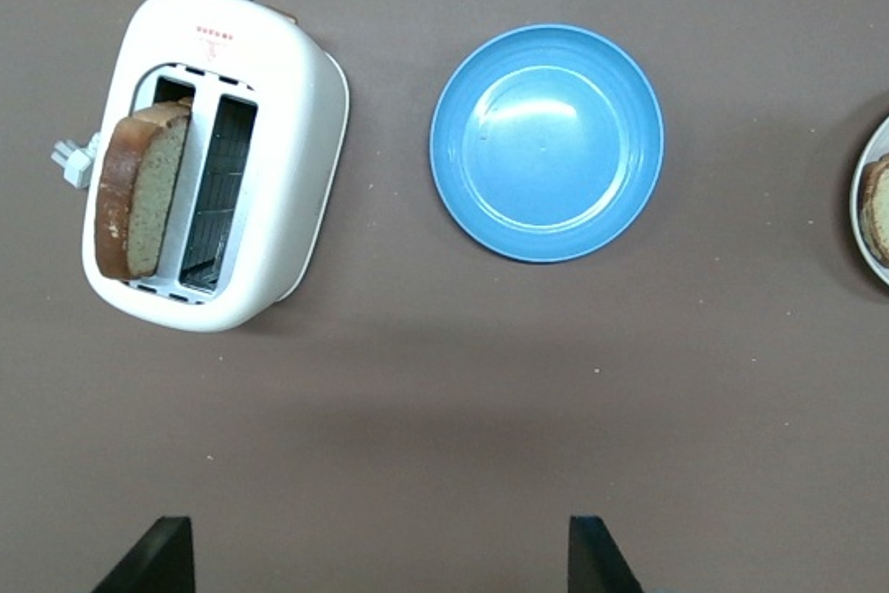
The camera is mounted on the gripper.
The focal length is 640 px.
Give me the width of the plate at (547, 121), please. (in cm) 19.8 centimeters
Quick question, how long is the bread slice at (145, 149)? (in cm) 10.5 centimeters
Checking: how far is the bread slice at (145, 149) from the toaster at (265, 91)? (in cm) 8.7 centimeters
